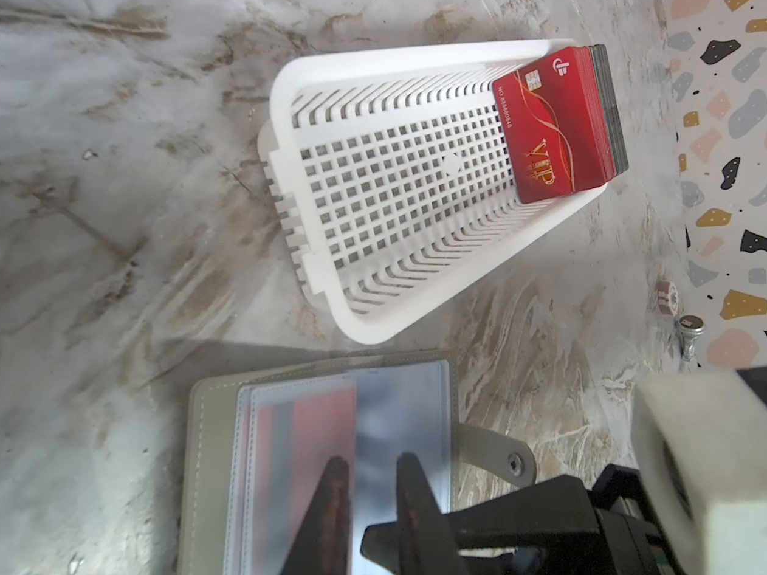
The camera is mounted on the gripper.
Which vertical rule-of-thirds line is the red VIP credit card at column 556, row 97 farther from: left or right?
a: right
b: left
b
If I pad the canvas so the red VIP credit card at column 556, row 97 ends up centred, which side needs the extra padding, left or right?
a: right
b: left
a
